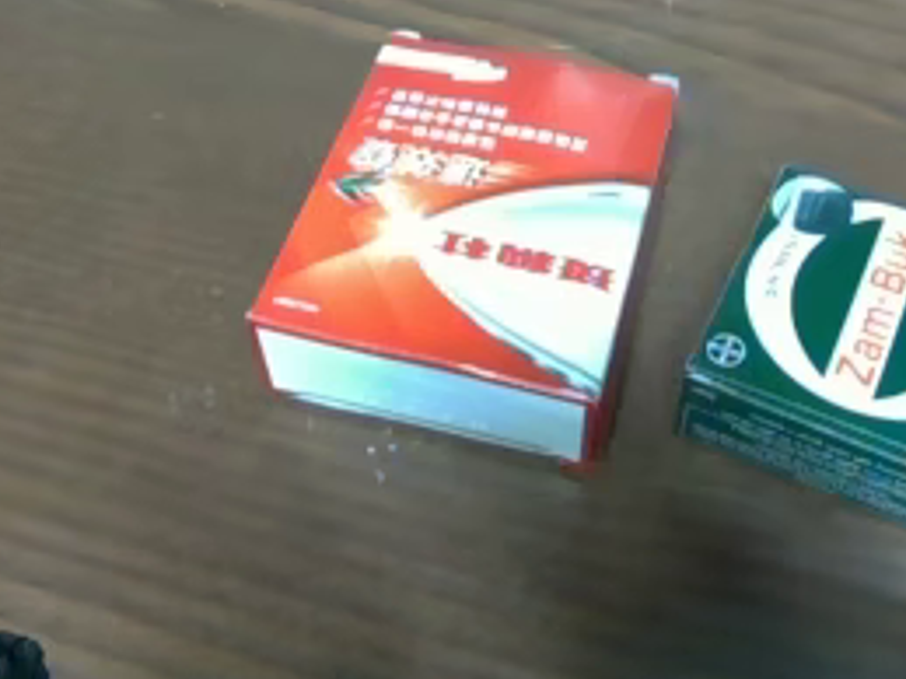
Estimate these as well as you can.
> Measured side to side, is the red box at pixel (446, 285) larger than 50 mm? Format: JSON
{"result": true}
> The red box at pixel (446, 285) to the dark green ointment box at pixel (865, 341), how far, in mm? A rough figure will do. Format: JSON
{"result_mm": 84}
